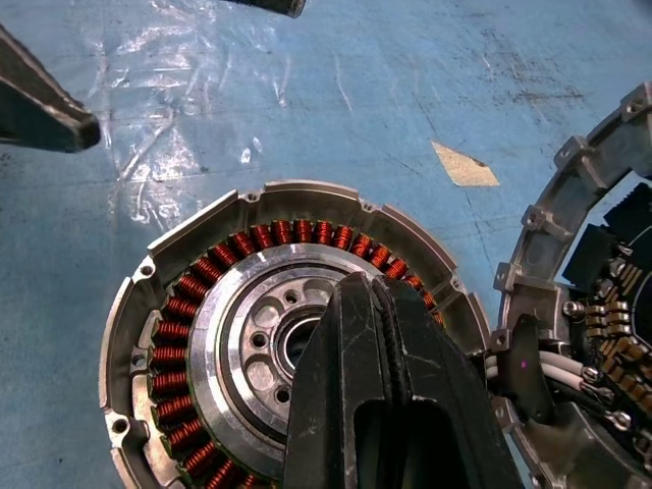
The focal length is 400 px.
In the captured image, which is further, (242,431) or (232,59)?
(232,59)

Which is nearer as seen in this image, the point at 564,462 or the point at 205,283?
the point at 564,462

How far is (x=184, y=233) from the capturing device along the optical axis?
0.11m

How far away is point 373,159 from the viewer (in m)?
0.18

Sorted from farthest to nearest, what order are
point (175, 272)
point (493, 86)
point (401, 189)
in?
1. point (493, 86)
2. point (401, 189)
3. point (175, 272)

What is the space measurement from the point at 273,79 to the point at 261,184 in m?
0.07

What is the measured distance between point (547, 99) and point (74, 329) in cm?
27.1

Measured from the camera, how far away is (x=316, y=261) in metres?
0.12

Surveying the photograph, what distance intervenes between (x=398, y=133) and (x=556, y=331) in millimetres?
131

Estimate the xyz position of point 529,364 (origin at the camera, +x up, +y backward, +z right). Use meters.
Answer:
(-0.027, -0.090, 0.047)

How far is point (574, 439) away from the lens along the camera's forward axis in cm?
7.9

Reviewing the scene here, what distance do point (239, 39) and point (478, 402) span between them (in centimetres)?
20.6

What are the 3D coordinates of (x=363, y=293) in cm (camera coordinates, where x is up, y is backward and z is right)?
(-1.1, -8.8, 0.9)

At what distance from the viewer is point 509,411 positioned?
92 millimetres

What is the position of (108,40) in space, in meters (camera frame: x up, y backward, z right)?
(0.095, -0.183, -0.098)

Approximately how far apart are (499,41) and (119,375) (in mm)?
295

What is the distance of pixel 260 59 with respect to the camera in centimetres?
20.1

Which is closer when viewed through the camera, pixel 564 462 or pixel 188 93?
pixel 564 462

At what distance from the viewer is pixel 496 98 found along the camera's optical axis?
9.14 inches

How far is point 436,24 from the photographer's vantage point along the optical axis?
0.861 feet

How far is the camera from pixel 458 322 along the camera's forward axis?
0.390 ft

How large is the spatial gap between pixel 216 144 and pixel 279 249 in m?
0.07

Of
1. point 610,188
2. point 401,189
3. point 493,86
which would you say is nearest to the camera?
point 610,188
